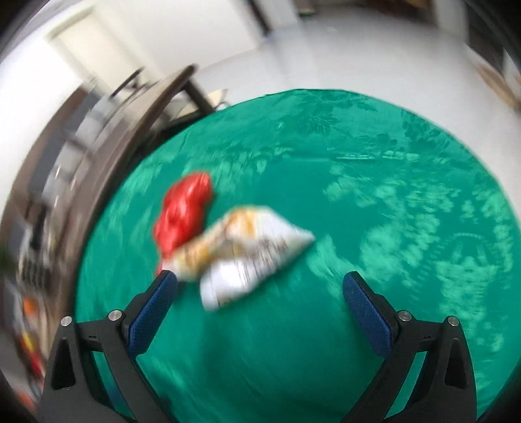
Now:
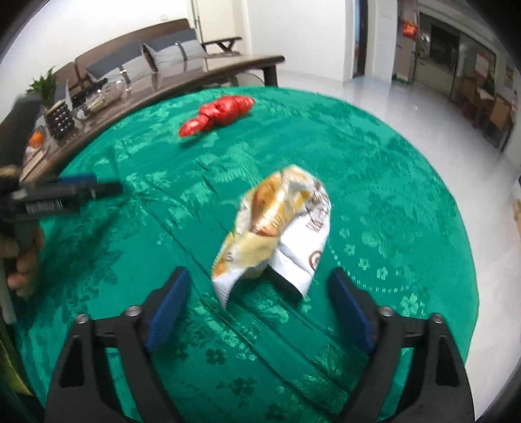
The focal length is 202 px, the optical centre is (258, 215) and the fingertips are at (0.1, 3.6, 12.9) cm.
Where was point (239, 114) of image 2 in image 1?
[203, 207]
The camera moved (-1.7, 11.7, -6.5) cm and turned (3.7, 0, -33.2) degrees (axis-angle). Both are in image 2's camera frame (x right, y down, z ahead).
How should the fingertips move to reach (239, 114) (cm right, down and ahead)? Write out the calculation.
Match in image 1: (203, 207)
Lens distortion: too large to triangulate
Depth by eye: about 26.8 cm
Right of the camera: about -2.8 cm
Down from the camera: about -14.9 cm
From the fingertips = (right, down, depth) - fingertips = (-2.8, -14.9, 26.8) - (0.1, 3.6, 12.9) = (-2.9, -18.5, 13.9) cm
Between the fingers? no
